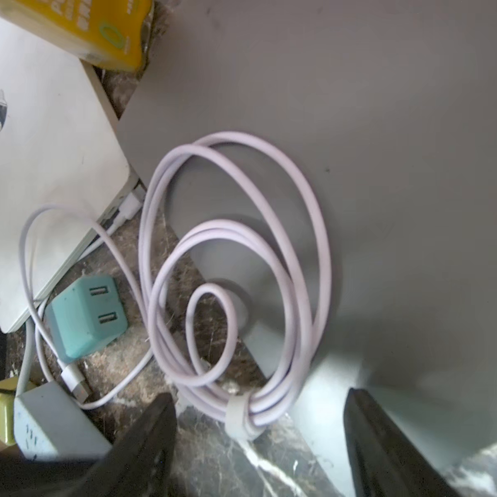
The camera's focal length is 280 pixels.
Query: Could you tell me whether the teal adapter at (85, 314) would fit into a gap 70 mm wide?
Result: Yes
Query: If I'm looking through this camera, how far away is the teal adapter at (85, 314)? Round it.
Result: 17 cm
